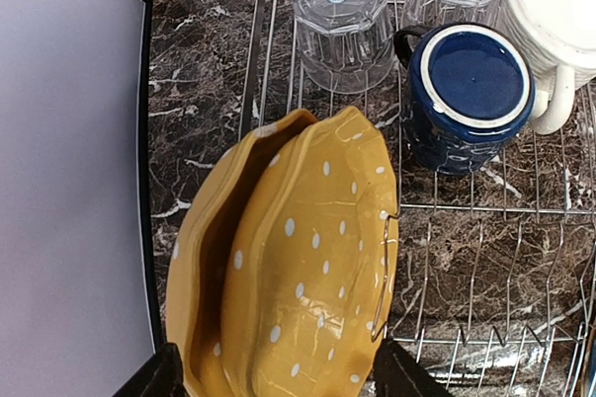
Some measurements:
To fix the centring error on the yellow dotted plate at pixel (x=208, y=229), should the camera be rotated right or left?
Left

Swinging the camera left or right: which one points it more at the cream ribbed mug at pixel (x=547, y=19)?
Right

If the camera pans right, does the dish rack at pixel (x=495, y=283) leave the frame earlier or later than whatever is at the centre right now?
Later

